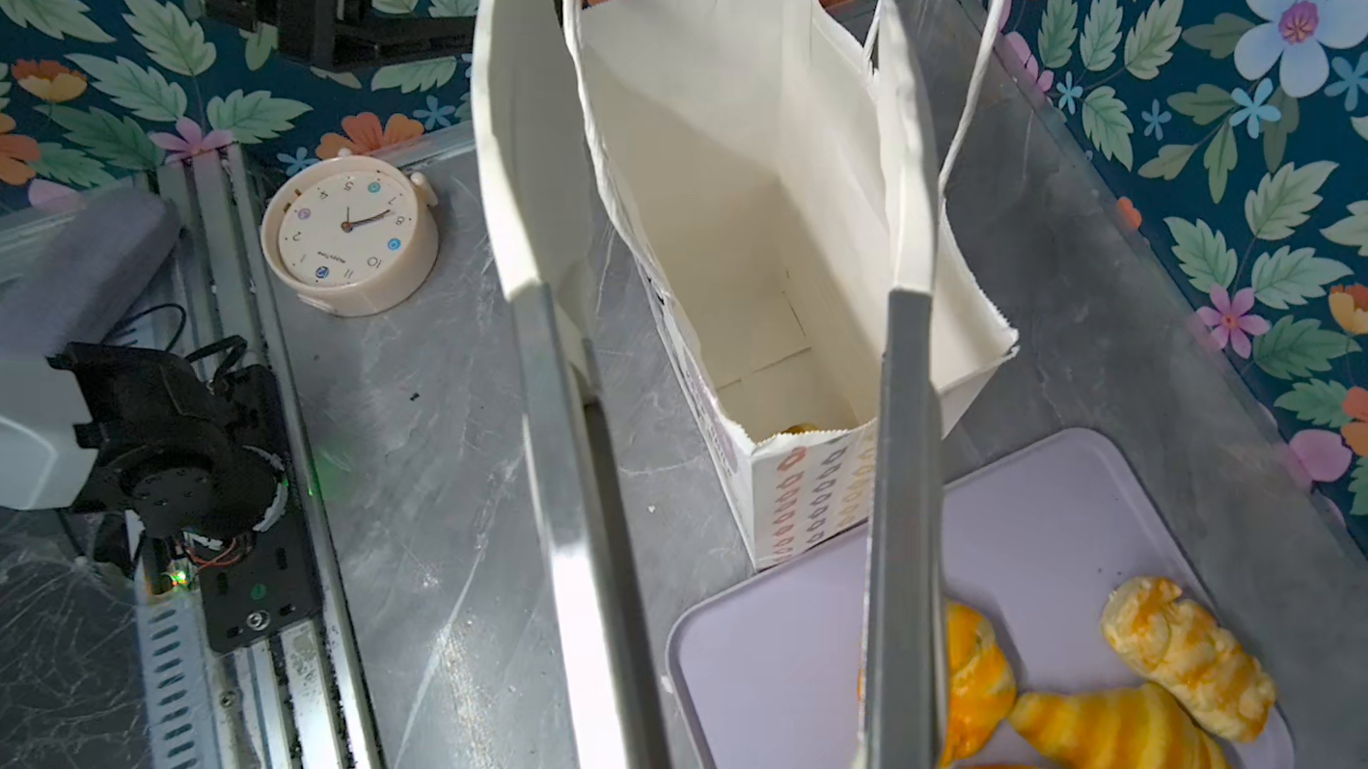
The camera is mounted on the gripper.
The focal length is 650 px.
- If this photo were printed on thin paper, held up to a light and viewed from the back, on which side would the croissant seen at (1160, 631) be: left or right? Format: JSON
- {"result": "left"}
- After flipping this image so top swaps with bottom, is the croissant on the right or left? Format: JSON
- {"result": "right"}
